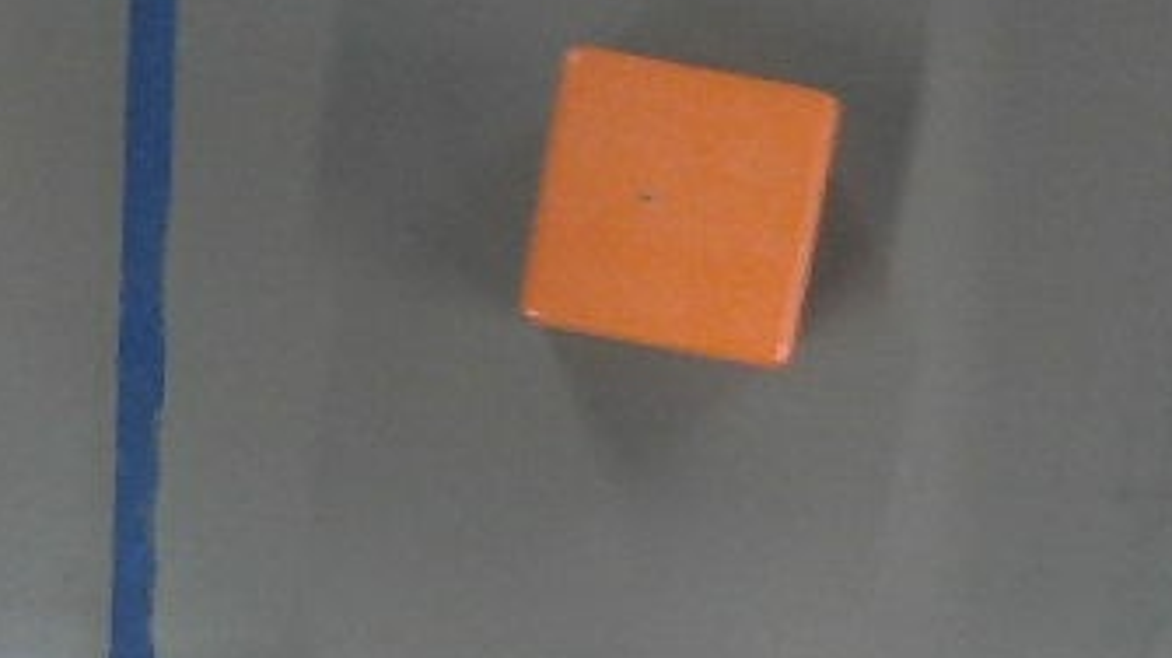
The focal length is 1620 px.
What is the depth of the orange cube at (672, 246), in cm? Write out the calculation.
Physical size: about 4.8 cm
Edge pixels: (654, 343), (705, 71)
Apparent size = sqrt((705 - 654)^2 + (343 - 71)^2) = 277 px
Depth = focal length * physical size / apparent size = 1620 * 4.8 / 277 = 28.1 cm
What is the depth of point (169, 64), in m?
0.331
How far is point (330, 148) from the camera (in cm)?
33.3
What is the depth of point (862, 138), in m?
0.330
